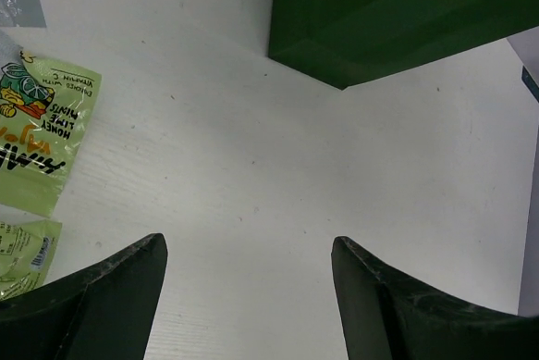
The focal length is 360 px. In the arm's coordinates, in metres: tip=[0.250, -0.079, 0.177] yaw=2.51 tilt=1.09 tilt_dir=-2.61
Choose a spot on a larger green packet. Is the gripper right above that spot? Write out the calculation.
Larger green packet: pixel (31, 130)
Going straight down, the gripper lands at: (126, 235)
Gap right in the image ≈ -0.067 m
Gap up in the image ≈ 0.068 m
Image right, in the arm's axes = (cos(yaw), sin(yaw)) = (cos(2.51), sin(2.51)) = (-0.807, 0.590)
Image up, in the arm's axes = (-sin(yaw), cos(yaw)) = (-0.590, -0.807)
Move = gap right × image right + gap up × image up = -0.067 × (-0.807, 0.590) + 0.068 × (-0.590, -0.807) = (0.014, -0.094) m
Target = tip + move = (0.250, -0.079) + (0.014, -0.094) = (0.264, -0.173) m
Length of the move = √(0.014² + (-0.094)²) = 0.095 m
Lined up (within 0.02 m)? 0.095 ≥ 0.02, so no
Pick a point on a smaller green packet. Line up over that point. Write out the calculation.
Smaller green packet: pixel (8, 254)
Going straight down, the gripper lands at: (126, 235)
Gap right in the image ≈ -0.077 m
Gap up in the image ≈ -0.010 m
Image right, in the arm's axes = (cos(yaw), sin(yaw)) = (cos(2.51), sin(2.51)) = (-0.807, 0.590)
Image up, in the arm's axes = (-sin(yaw), cos(yaw)) = (-0.590, -0.807)
Move = gap right × image right + gap up × image up = -0.077 × (-0.807, 0.590) + (-0.010) × (-0.590, -0.807) = (0.068, -0.037) m
Target = tip + move = (0.250, -0.079) + (0.068, -0.037) = (0.318, -0.116) m
Length of the move = √(0.068² + (-0.037)²) = 0.077 m
Lined up already (within 0.02 m)? 0.077 ≥ 0.02, so no
